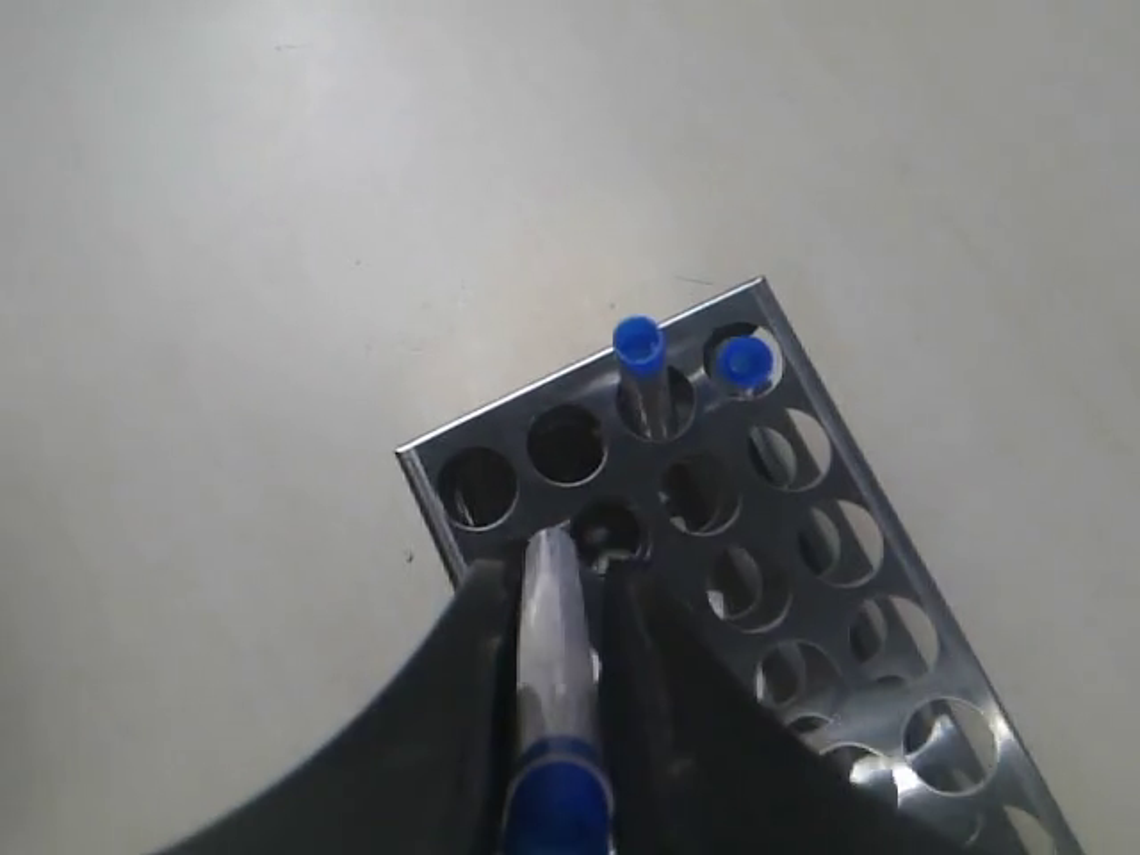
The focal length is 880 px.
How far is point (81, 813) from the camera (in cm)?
28.8
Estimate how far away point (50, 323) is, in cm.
32.4
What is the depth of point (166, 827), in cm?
28.7
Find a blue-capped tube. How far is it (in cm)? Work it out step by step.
Position in the image: (638, 339)
Edge pixels: (621, 382), (667, 375)
Size in the image = sqrt((667 - 621)^2 + (382 - 375)^2) = 47 px
Actual size: about 1.1 cm
Depth = focal length * actual size / size in the image = 880 * 1.1 / 47 = 20.6 cm
